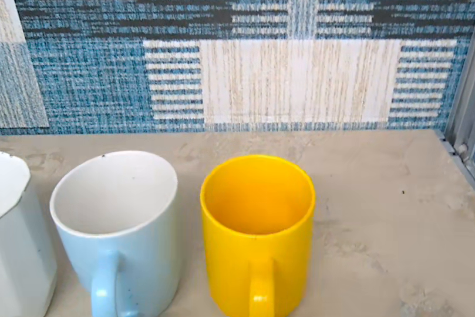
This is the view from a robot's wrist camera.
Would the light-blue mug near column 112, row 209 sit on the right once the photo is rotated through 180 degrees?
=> yes
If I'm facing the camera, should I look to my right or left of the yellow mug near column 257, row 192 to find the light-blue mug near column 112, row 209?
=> right
